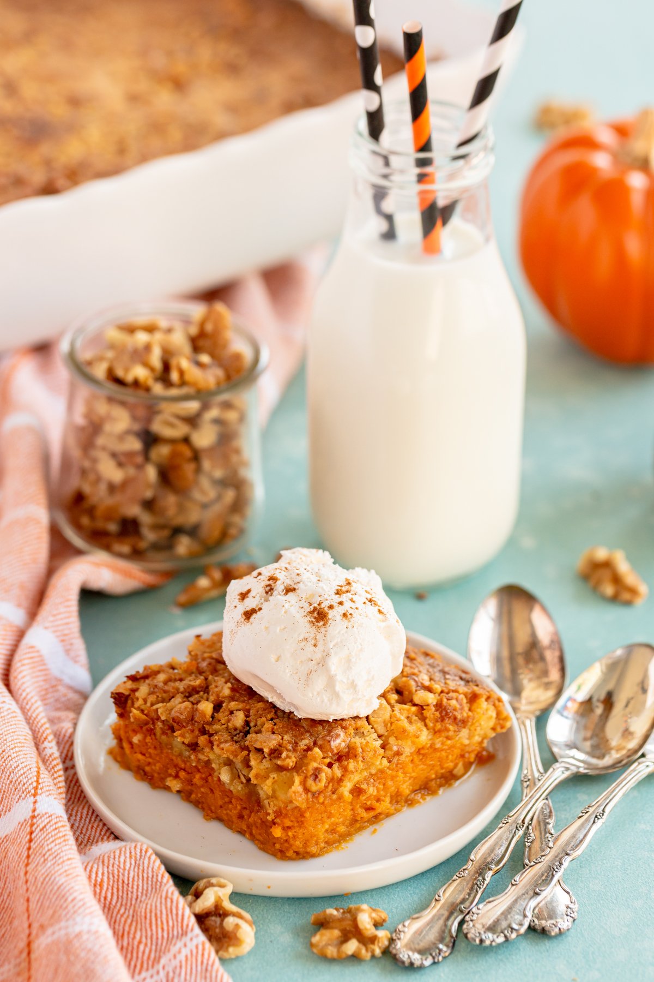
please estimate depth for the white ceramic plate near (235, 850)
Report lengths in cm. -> about 45.4 centimetres
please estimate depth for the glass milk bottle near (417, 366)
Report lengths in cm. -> about 52.0 centimetres
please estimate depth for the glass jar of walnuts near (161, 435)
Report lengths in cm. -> about 54.2 centimetres
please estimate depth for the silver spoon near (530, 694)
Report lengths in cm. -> about 50.5 centimetres
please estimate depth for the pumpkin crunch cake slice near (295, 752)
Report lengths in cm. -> about 44.4 centimetres
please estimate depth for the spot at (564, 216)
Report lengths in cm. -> about 67.5 centimetres
